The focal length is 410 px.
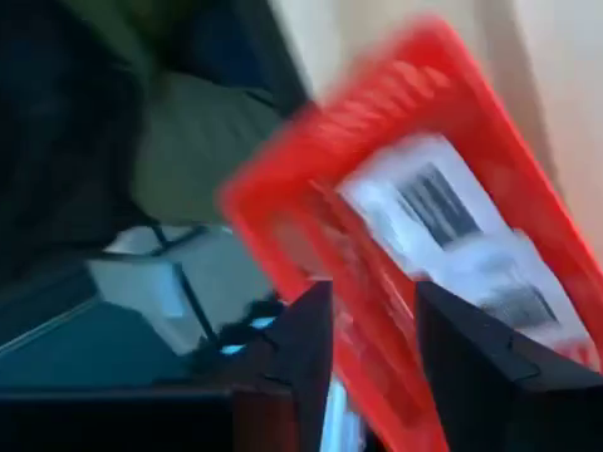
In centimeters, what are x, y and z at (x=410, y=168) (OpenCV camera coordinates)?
(4.6, -2.4, 16.7)

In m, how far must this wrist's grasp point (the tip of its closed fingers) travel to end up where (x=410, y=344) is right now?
0.087

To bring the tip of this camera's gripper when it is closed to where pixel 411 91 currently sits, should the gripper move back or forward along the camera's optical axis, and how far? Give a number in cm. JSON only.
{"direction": "forward", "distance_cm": 3.0}

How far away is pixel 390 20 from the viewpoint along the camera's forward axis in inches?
6.16

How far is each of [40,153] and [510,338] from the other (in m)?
0.483

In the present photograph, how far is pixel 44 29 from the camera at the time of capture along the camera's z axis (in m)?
0.441

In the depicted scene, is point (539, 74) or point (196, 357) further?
point (196, 357)

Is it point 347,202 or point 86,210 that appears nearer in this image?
point 347,202

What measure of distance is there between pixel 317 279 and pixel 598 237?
0.111 metres

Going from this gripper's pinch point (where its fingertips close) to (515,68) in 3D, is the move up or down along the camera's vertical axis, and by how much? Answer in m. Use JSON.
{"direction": "up", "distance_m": 0.075}

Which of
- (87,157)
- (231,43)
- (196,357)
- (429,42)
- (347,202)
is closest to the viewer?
(429,42)

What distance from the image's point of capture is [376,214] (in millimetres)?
182

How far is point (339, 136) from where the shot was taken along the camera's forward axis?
0.525ft

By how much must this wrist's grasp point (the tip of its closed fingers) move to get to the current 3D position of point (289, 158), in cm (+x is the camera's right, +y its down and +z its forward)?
(-2.6, -4.5, 5.2)

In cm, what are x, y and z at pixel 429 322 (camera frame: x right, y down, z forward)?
(2.8, 2.1, 8.8)

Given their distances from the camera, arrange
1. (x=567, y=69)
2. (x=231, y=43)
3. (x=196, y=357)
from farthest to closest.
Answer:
(x=231, y=43), (x=196, y=357), (x=567, y=69)

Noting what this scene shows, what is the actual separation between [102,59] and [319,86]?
38.5 centimetres

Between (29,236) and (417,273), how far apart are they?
42.6 cm

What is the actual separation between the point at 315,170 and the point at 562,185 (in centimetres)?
9.8

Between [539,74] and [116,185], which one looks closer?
[539,74]

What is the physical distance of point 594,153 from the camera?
0.134 meters

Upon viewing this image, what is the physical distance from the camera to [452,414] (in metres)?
0.077

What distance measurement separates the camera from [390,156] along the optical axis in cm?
17.1

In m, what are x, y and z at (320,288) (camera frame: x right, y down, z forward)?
(0.005, 0.015, 0.099)

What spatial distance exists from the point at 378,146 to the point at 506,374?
0.128 metres

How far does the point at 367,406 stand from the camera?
0.152m

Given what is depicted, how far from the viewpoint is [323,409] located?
87 mm
